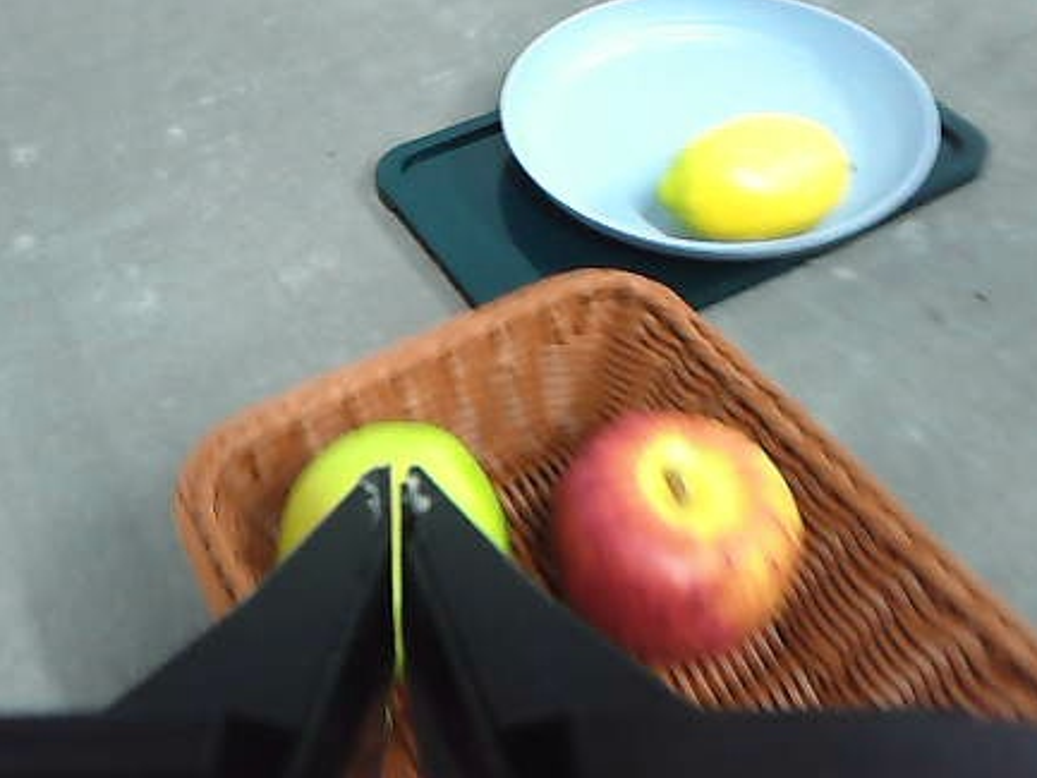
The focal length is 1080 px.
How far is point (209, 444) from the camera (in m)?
0.367
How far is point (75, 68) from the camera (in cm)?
65.1
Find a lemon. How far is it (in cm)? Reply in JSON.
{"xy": [757, 175], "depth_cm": 46.1}
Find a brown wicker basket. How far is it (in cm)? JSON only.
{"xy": [887, 623], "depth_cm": 33.1}
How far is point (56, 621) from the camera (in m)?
0.396
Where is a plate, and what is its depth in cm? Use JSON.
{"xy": [626, 80], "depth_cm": 59.9}
